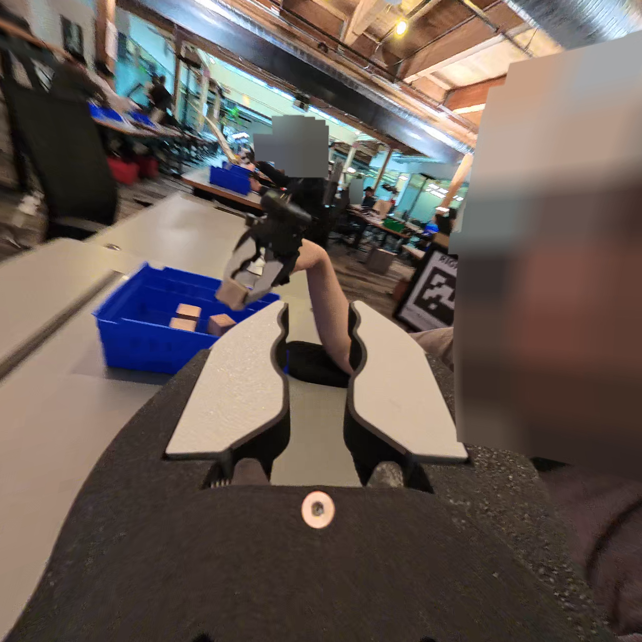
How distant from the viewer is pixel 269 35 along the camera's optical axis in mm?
4426

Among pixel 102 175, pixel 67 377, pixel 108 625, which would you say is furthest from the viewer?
pixel 102 175

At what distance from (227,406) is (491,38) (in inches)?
191.46

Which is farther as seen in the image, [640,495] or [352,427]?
[640,495]

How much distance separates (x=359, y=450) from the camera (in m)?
0.074

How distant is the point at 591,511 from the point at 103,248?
104.9 centimetres

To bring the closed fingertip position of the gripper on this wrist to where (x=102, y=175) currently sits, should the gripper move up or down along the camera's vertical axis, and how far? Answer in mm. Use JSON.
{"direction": "up", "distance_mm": 685}

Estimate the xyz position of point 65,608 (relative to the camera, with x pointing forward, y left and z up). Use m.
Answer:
(0.041, 0.039, -0.043)

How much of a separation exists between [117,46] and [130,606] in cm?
766.9

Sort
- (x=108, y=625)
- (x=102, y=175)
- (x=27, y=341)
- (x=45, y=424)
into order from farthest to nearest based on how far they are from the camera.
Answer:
(x=102, y=175)
(x=27, y=341)
(x=45, y=424)
(x=108, y=625)

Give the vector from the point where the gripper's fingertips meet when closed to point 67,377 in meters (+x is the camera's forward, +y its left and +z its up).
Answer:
(0.243, 0.364, -0.088)

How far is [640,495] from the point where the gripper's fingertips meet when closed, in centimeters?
36.9

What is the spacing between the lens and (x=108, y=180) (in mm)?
1323

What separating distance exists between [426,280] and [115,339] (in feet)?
2.821

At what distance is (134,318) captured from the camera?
0.530 m

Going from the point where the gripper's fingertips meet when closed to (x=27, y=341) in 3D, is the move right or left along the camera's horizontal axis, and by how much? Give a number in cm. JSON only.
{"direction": "left", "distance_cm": 44.8}

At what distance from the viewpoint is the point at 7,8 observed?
74.34 inches

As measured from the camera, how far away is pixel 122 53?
15.846 ft

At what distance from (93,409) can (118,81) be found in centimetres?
692.5

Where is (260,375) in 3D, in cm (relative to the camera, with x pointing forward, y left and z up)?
(8.3, 1.9, -1.7)

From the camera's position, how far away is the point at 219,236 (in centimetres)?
126.0

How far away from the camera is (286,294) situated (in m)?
0.970

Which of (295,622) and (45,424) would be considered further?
(45,424)

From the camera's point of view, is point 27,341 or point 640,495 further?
point 27,341

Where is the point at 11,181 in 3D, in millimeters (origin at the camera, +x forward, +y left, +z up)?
(2562, 2947, 1331)

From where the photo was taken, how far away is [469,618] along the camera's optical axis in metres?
0.038

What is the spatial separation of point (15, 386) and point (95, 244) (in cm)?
60.4
